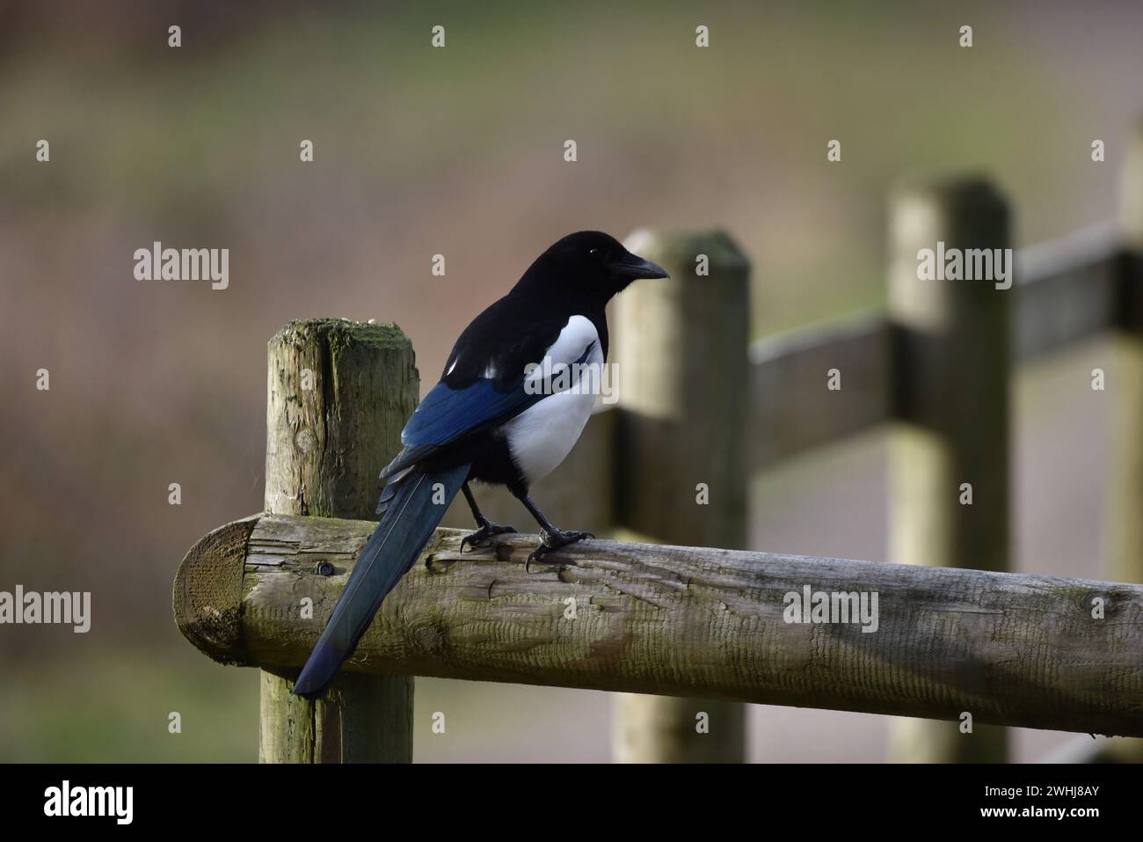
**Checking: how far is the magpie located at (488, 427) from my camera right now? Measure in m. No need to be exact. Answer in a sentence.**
That's 1.5 m.

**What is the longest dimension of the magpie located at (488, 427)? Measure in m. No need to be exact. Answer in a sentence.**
I'd put the magpie located at (488, 427) at 0.4 m.

